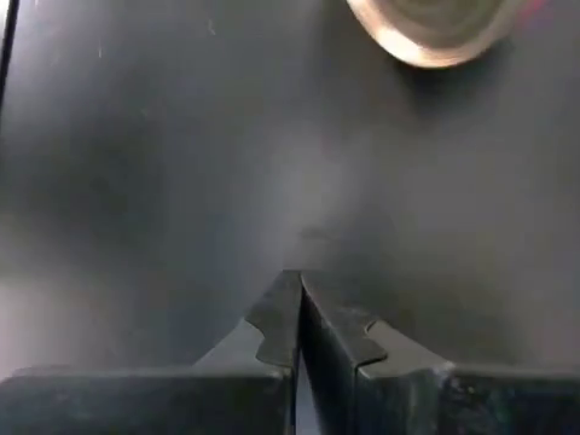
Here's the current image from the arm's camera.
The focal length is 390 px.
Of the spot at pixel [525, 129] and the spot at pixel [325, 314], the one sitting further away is the spot at pixel [525, 129].
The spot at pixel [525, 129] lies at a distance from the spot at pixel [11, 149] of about 19 centimetres.
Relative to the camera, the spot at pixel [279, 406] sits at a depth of 3 centimetres.
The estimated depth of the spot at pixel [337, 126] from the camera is 14 centimetres.
